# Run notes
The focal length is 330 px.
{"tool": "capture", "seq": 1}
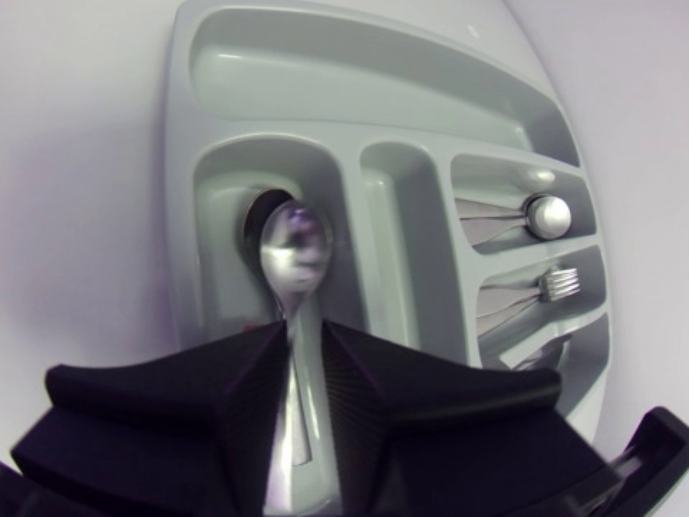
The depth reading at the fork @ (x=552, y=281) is 25.7 cm.
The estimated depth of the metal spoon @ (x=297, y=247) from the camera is 12.3 cm.
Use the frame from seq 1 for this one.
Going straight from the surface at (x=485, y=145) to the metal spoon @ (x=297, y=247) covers 12.6 cm.
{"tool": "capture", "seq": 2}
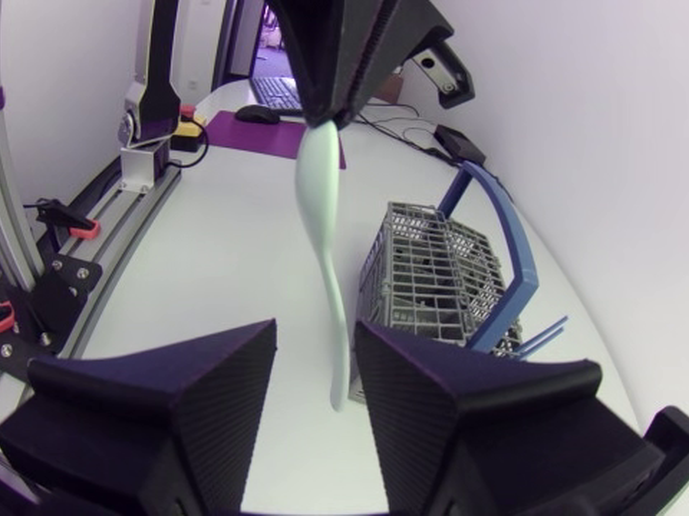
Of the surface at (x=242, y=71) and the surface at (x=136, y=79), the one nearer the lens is the surface at (x=136, y=79).
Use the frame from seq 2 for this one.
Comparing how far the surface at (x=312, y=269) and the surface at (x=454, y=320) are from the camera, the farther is the surface at (x=312, y=269).
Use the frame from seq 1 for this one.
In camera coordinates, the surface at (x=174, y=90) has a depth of 10.3 cm.
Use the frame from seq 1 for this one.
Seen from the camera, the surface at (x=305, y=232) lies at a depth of 12.4 cm.
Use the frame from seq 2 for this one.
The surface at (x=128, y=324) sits 29.4 cm from the camera.
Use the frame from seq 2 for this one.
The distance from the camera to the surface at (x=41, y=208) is 26.0 cm.
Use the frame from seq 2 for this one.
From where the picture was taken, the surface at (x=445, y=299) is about 29.6 cm away.
